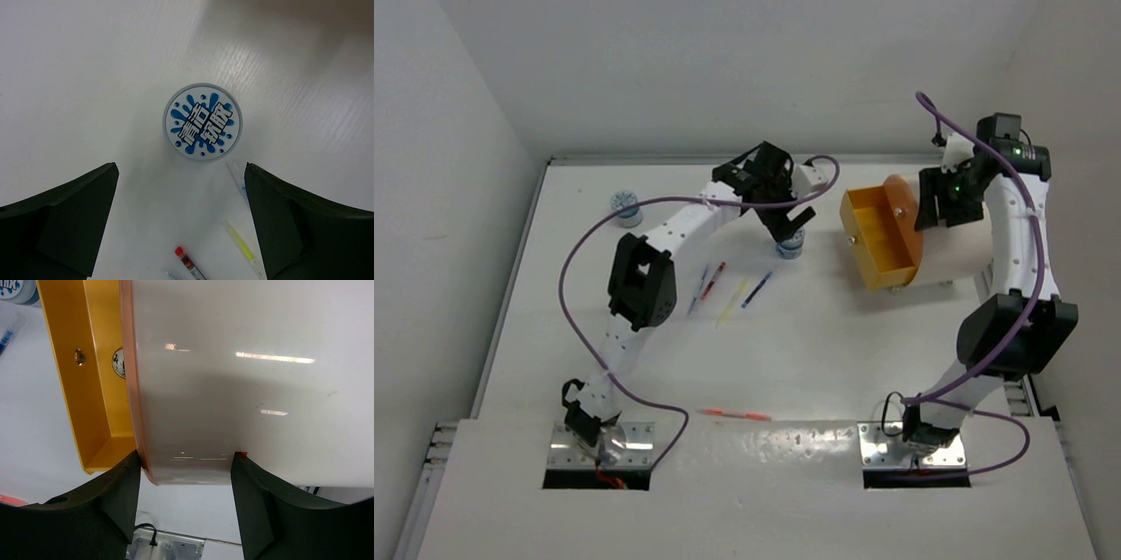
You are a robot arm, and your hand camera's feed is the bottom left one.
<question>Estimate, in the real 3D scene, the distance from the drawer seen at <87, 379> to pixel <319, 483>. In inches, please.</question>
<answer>approximately 8.9 in</answer>
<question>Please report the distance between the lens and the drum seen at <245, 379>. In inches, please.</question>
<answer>approximately 4.4 in</answer>
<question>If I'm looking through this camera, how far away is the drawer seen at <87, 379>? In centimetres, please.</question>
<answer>approximately 23.6 cm</answer>
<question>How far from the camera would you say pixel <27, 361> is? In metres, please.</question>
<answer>approximately 0.368 m</answer>
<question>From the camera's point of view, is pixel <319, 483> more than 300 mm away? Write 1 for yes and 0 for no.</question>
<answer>0</answer>
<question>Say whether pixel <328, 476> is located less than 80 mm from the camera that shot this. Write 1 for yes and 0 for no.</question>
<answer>0</answer>
